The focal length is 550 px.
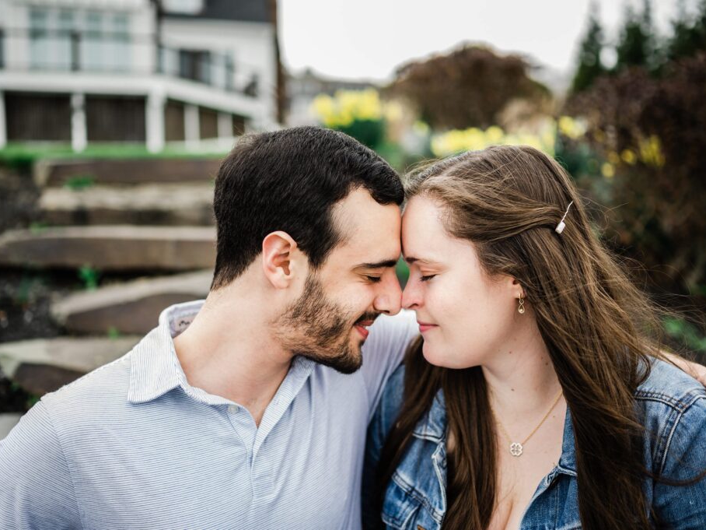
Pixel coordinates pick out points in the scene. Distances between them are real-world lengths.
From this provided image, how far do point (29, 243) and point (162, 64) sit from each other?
15906mm

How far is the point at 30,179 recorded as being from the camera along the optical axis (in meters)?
5.92

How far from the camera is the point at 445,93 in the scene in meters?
11.5

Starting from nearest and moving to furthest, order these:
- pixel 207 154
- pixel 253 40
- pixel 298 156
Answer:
1. pixel 298 156
2. pixel 207 154
3. pixel 253 40

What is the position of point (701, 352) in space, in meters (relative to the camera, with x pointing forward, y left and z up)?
(3.39, -2.11, -0.53)

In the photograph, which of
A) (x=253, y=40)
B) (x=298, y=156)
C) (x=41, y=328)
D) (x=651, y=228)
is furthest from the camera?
(x=253, y=40)

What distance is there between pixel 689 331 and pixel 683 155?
4.41 feet

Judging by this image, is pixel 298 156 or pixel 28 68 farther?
pixel 28 68

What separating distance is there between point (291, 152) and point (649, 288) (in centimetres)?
358

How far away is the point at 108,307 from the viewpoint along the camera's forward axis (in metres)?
3.55

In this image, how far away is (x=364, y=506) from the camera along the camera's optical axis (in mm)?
2255

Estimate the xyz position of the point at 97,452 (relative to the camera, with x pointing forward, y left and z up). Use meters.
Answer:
(1.56, 0.73, -0.53)

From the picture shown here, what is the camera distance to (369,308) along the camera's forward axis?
6.55 ft

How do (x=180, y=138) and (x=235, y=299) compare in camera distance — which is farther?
(x=180, y=138)

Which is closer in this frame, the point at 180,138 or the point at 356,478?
the point at 356,478

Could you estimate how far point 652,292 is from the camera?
441 centimetres

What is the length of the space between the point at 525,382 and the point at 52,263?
12.1 feet

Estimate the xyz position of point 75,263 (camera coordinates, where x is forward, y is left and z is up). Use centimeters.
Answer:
(424, 215, 1)

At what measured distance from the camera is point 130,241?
4250 mm

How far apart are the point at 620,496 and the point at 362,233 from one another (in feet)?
3.74

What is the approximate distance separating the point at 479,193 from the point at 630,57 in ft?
59.0

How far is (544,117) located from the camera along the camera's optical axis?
1146 cm

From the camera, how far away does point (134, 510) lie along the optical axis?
158 centimetres
